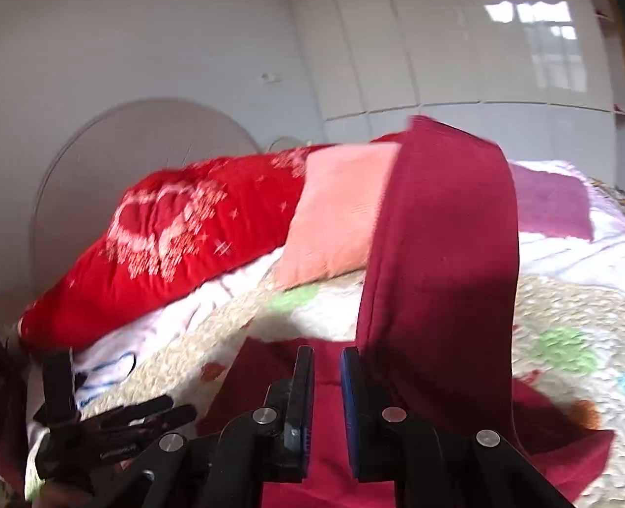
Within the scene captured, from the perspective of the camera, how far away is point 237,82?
68.02 inches

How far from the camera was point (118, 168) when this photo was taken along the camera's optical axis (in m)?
1.274

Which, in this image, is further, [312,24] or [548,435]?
[312,24]

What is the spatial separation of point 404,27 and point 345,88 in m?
0.685

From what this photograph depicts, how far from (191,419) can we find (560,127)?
202.6 centimetres

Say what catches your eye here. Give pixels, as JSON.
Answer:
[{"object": "quilt", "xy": [604, 352]}, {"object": "garment", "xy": [442, 250]}]

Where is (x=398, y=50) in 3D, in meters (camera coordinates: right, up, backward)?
(0.546, 1.355, -1.621)

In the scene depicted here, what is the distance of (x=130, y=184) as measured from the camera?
133.6 cm

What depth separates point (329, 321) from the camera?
439 mm

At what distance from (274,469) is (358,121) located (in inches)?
92.81

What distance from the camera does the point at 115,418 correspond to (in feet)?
0.771

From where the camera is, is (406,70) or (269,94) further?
(269,94)

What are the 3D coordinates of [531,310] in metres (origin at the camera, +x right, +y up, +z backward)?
(0.299, -0.070, -0.330)

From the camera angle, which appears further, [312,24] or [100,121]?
[312,24]

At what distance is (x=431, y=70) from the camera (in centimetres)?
155.9

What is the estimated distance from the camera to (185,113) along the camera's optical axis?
1.503 metres

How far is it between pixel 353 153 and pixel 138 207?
0.532 m

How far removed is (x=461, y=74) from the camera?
1448 millimetres
